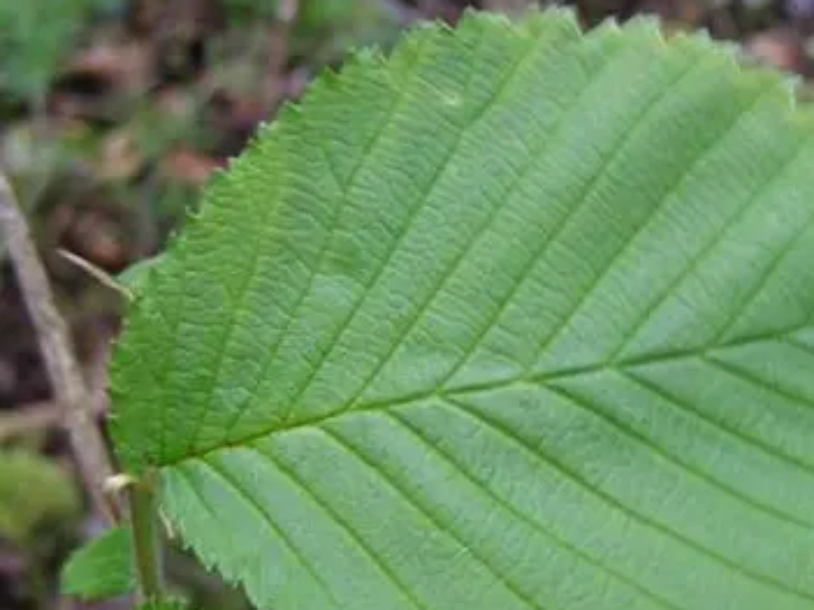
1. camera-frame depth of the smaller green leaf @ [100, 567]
approximately 9.7 inches
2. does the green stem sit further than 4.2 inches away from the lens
yep
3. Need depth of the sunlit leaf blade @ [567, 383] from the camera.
approximately 9.5 inches
